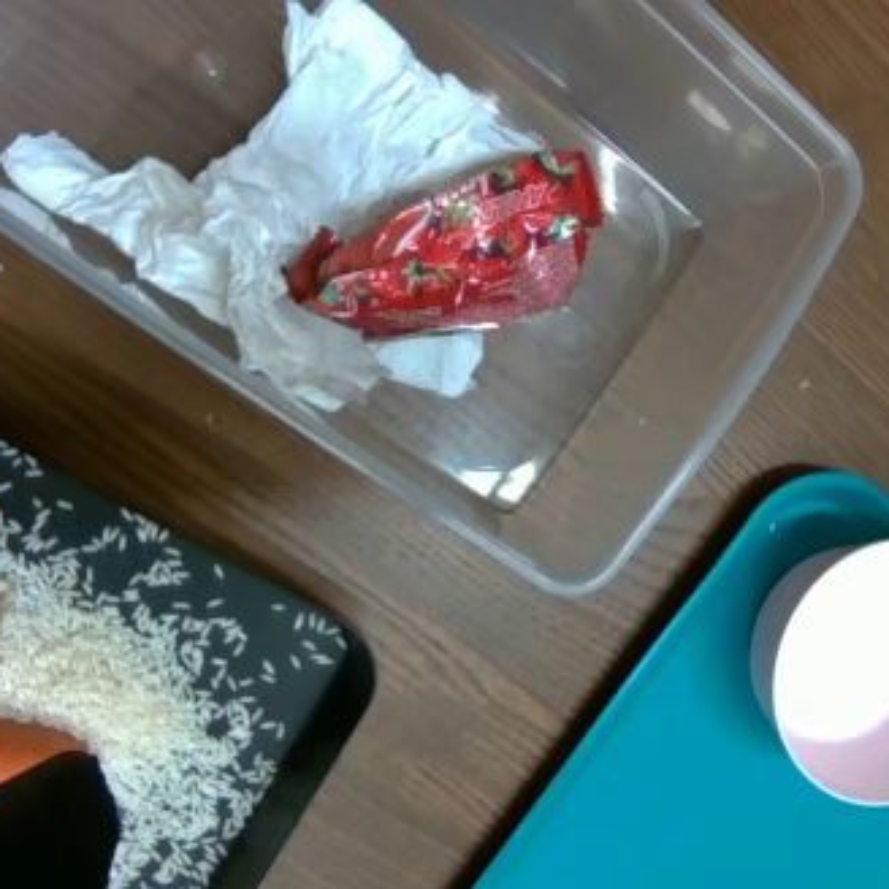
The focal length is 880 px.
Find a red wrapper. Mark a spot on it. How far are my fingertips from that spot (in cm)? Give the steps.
Where the fingertips would meet: pixel (528, 802), depth: about 9.5 cm
Red wrapper: pixel (467, 261), depth: about 31.0 cm
Forward = object depth - fingertip depth = 31.0 - 9.5 = 21.5 cm
Right of the fingertips: about -2.3 cm
Down from the fingertips: about -11.4 cm
Total distance = sqrt(forward^2 + right^2 + down^2) = sqrt(21.5^2 + (-2.3)^2 + (-11.4)^2) = 24.4 cm
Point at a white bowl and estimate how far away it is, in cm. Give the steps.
Location: (884, 641)
Edge pixels: (880, 543), (880, 803)
Size in the image = 803 - 543 = 260 px
True size: about 11.8 cm
Depth = focal length * true size / size in the image = 880 * 11.8 / 260 = 39.9 cm
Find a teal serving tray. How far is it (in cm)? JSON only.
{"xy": [684, 865], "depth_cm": 42.5}
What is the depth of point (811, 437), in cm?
41.8
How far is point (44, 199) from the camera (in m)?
0.318
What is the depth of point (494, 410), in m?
0.379
